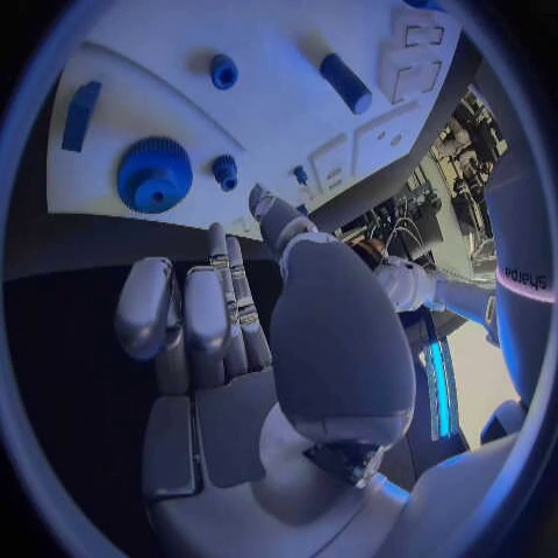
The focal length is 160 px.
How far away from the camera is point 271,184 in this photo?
0.636 feet

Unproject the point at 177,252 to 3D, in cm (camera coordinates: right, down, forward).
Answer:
(-16.3, -3.5, 23.2)

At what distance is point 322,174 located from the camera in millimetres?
208

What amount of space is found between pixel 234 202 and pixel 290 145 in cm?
9.1

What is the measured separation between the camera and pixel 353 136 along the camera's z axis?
0.508 ft

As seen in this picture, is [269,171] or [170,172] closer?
[170,172]

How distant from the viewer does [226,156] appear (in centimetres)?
12.2

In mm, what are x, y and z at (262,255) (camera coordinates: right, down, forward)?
(-39, -58, 477)

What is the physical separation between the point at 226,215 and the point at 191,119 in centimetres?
13.1

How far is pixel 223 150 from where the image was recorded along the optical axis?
11.6cm

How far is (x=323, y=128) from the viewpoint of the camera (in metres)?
0.132

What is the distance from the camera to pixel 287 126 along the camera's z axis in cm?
11.6

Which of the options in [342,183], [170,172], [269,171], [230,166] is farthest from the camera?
[342,183]

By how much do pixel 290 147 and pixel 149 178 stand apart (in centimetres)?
13.3

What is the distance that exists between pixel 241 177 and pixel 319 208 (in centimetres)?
23.5

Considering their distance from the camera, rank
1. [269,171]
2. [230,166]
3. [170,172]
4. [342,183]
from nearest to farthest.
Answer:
[170,172] → [230,166] → [269,171] → [342,183]

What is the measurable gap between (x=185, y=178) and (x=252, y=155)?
2.67 inches

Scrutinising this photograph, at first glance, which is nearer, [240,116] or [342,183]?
[240,116]

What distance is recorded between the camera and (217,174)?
12.3cm

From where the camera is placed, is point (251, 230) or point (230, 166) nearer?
point (230, 166)

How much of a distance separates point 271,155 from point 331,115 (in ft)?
0.233

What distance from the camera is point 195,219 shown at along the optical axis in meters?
0.179

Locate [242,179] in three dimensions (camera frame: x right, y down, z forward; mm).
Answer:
(-36, -89, 161)
